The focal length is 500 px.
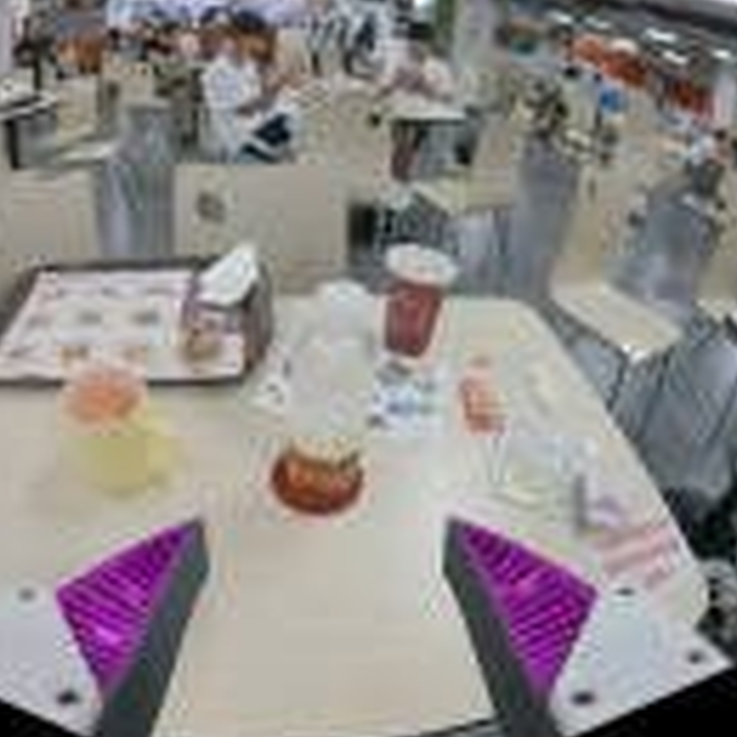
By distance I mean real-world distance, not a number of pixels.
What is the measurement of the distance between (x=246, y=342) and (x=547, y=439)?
38.9cm

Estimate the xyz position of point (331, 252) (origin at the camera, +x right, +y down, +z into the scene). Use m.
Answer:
(-0.073, -0.237, 0.994)

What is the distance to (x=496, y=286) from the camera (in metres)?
2.599

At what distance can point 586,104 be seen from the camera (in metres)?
4.201

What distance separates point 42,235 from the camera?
31.31 inches

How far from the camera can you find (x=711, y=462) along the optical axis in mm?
1692

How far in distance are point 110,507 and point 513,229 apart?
3312mm

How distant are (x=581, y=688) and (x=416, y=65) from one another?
336.7 centimetres

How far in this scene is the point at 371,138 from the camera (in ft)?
5.929

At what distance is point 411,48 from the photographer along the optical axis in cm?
274.3

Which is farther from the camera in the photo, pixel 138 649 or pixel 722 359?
pixel 722 359

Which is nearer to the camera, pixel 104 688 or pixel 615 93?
pixel 104 688

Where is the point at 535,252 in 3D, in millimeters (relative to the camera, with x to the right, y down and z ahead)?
(1081, -729, 2993)

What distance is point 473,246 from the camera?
2.993 m

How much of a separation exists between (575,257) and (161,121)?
15.209 feet

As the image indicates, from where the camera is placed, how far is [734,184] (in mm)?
3601

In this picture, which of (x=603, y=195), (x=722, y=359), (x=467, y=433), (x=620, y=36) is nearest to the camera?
(x=467, y=433)

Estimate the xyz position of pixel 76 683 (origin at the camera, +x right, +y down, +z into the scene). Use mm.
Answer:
(-50, 57, 62)

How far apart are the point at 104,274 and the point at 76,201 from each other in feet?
0.763

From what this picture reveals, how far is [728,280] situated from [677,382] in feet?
1.931

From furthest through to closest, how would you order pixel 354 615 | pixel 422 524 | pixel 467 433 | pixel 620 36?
pixel 620 36 > pixel 467 433 > pixel 422 524 > pixel 354 615

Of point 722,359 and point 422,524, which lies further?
point 722,359

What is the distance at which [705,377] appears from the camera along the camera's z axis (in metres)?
2.175
